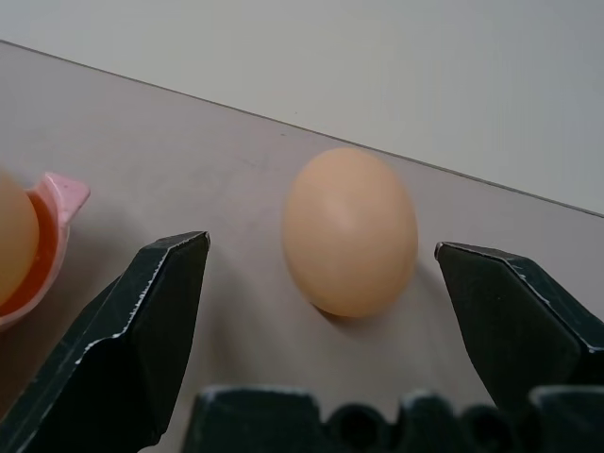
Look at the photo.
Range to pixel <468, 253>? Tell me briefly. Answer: From the lens, pixel <468, 253> is about 3.3 inches away.
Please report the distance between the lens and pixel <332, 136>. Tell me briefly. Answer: Pixel <332, 136> appears at a camera distance of 6.1 inches.
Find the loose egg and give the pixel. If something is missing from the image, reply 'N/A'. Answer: <349, 229>
